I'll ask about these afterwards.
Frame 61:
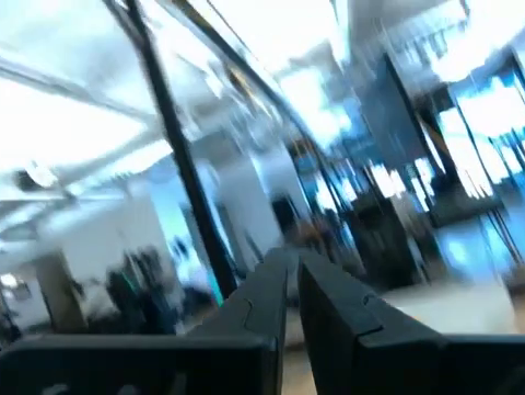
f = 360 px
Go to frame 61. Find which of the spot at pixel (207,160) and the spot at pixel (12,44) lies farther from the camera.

The spot at pixel (207,160).

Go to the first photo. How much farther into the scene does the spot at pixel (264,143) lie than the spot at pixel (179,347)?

4.70 m.

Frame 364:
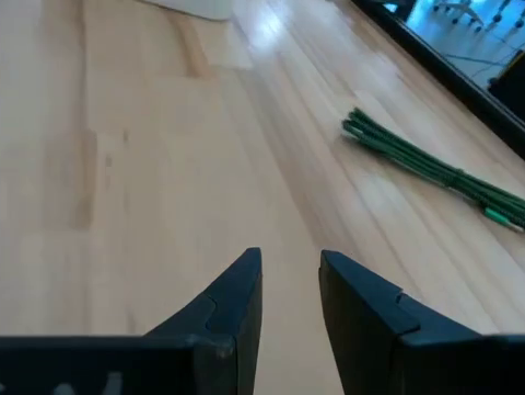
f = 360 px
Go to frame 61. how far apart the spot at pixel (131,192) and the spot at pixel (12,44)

2.44 m.

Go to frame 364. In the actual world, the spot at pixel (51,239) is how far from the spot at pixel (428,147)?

0.29 m.

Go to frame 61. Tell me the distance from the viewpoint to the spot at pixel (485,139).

4.24 m.

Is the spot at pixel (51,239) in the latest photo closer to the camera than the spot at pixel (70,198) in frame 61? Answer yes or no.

Yes.

